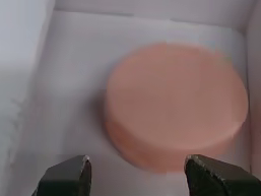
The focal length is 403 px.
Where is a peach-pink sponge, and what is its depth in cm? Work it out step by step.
Location: (176, 107)
Opposite edges: (104, 102), (245, 115)
Size in pixels = sqrt((245 - 104)**2 + (115 - 102)**2) = 142 px
Real size ~ 5.2 cm
Distance from the camera = focal length * real size / size in pixels = 403 * 5.2 / 142 = 14.8 cm
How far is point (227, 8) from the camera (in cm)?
18.7
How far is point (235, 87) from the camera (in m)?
0.15
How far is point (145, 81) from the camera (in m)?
0.15
